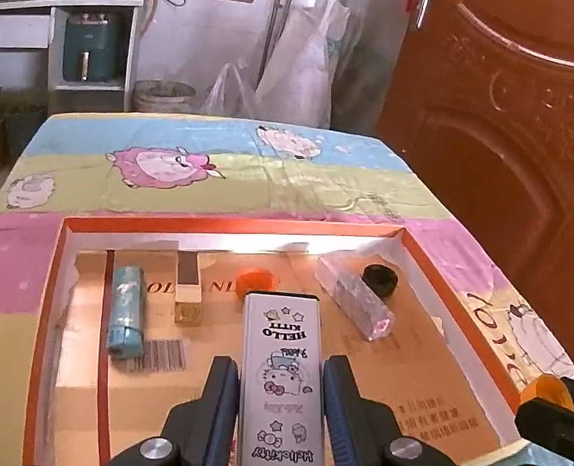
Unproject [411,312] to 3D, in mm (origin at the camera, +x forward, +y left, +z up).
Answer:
(330, -102, -64)

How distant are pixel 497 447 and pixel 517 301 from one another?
19.8 cm

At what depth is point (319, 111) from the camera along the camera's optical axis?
1.463 m

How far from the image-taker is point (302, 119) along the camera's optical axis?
146.1 centimetres

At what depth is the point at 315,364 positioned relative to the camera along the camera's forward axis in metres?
0.121

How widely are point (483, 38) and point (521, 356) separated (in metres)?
0.700

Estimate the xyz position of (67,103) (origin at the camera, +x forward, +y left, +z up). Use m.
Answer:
(1.501, 0.899, 0.547)

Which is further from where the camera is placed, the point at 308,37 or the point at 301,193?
the point at 308,37

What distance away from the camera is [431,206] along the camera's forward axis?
0.529 m

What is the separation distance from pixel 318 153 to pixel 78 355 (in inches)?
17.14

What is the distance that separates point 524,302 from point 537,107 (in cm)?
43.2

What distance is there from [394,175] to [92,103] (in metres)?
1.425

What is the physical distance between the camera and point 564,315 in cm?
58.0

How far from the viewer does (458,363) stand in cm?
29.4

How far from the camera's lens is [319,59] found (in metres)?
1.366

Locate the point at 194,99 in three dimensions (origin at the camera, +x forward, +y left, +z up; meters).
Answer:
(1.776, 0.411, 0.600)

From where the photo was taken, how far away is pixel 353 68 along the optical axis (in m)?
1.610

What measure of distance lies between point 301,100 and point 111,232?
4.063 ft

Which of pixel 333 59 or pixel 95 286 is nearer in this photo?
pixel 95 286

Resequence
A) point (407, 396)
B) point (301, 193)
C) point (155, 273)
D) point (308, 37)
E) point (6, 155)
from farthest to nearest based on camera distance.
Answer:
point (6, 155), point (308, 37), point (301, 193), point (155, 273), point (407, 396)

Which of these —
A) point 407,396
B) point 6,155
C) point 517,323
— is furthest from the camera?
point 6,155

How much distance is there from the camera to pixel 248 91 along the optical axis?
1.390 m

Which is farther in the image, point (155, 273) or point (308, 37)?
point (308, 37)
